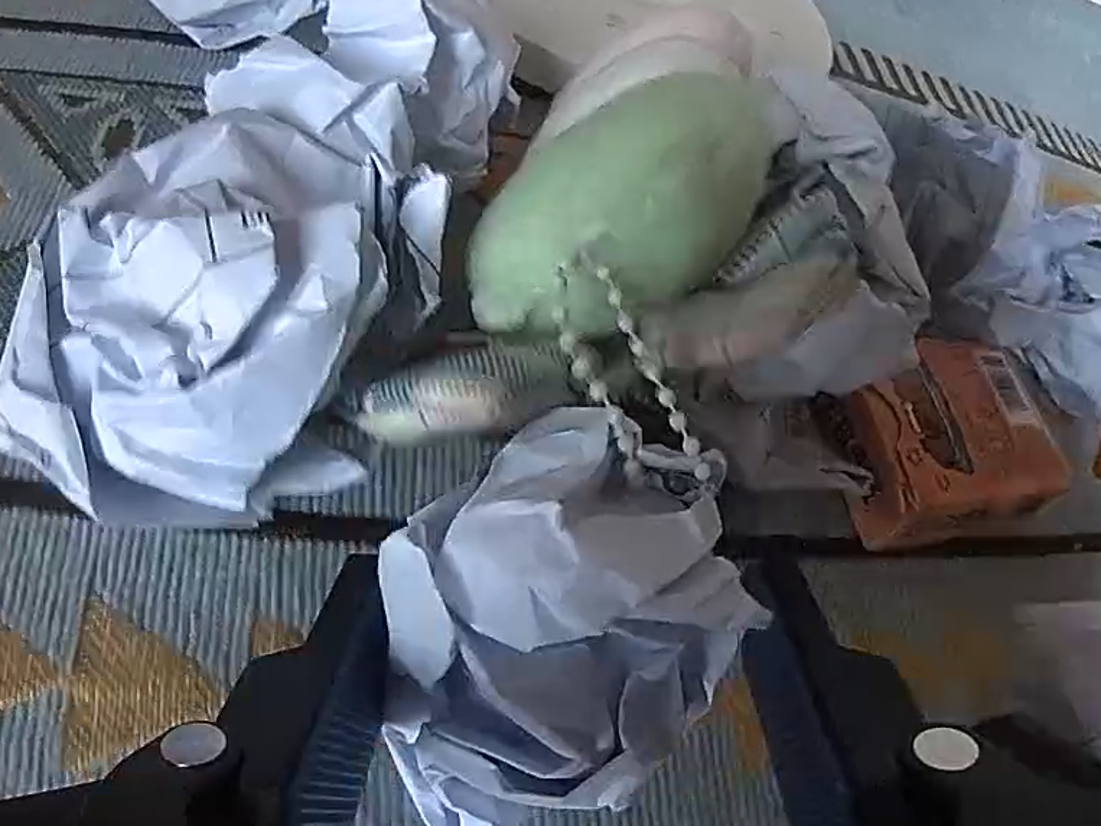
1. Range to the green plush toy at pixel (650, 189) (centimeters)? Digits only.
11.6
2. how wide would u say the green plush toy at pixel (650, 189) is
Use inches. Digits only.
1.1
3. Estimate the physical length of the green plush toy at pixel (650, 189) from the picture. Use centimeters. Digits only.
4.9
